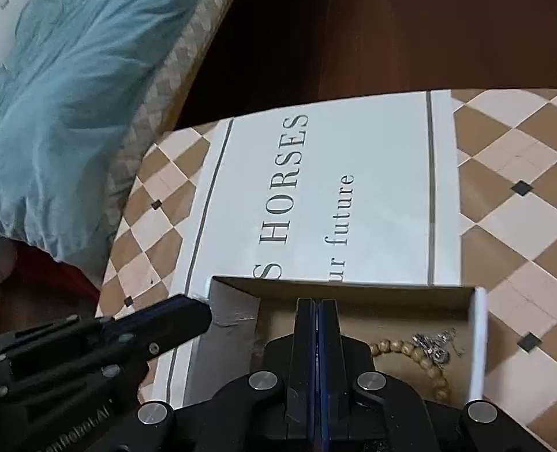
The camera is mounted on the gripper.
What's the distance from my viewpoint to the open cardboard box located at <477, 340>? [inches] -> 6.0in
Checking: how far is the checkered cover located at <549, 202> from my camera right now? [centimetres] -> 21.6cm
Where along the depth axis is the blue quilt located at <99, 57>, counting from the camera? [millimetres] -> 466mm
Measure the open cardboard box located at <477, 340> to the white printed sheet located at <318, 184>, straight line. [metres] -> 0.203m
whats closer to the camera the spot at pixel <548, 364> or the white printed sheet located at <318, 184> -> the spot at pixel <548, 364>
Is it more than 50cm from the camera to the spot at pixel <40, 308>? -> yep
